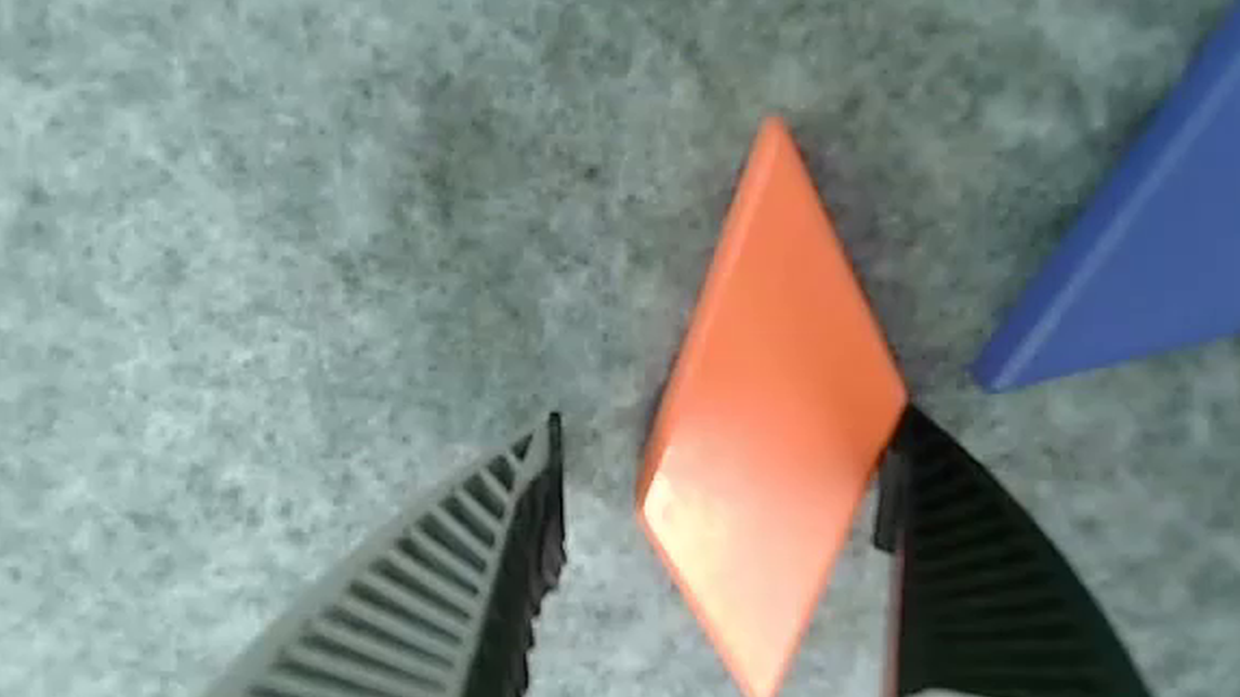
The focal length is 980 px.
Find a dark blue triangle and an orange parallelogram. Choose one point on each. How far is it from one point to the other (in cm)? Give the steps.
Dark blue triangle: pixel (1230, 226), depth ≈ 9.4 cm
Orange parallelogram: pixel (782, 403), depth ≈ 10.3 cm
Offset across the image ≈ 4.5 cm
Depth offset = 10.3 - 9.4 = 0.9 cm
Total distance = sqrt(offset across the image^2 + depth offset^2) = sqrt(4.5^2 + 0.9^2) = 4.6 cm
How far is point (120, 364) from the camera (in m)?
0.109
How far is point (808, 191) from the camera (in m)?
0.097
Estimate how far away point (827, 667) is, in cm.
12.3
